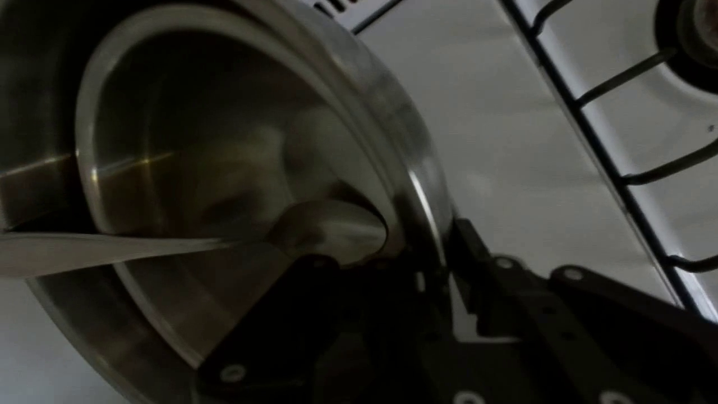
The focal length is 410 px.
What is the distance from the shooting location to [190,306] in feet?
0.74

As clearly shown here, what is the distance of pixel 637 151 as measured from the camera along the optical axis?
0.26m

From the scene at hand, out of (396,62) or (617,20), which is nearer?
(617,20)

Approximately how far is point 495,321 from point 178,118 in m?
0.17

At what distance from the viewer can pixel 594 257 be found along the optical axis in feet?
0.89

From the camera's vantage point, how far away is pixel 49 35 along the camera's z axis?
16.5 centimetres

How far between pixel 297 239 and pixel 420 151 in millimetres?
120

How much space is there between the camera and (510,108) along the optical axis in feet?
0.91

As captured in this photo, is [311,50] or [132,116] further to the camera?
[132,116]

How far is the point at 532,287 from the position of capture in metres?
0.11

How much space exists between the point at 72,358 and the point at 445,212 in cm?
38.0

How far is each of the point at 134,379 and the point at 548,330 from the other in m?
0.21

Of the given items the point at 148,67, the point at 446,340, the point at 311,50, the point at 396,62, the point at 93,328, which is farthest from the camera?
the point at 396,62

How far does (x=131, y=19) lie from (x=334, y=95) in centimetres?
9.0

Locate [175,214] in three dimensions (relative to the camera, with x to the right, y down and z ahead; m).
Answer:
(-0.101, 0.006, 0.224)

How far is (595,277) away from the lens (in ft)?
0.39

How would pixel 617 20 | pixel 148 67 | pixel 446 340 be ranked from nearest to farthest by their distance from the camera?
pixel 446 340 → pixel 148 67 → pixel 617 20

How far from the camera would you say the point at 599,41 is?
0.843 feet

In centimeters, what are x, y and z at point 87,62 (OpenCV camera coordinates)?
(-11.3, -5.8, 16.9)

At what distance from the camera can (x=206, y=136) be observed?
0.21m

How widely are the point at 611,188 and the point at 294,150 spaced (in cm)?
20.3

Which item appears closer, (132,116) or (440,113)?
(132,116)

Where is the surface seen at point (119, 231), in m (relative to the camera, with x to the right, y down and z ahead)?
(-0.124, 0.014, 0.211)
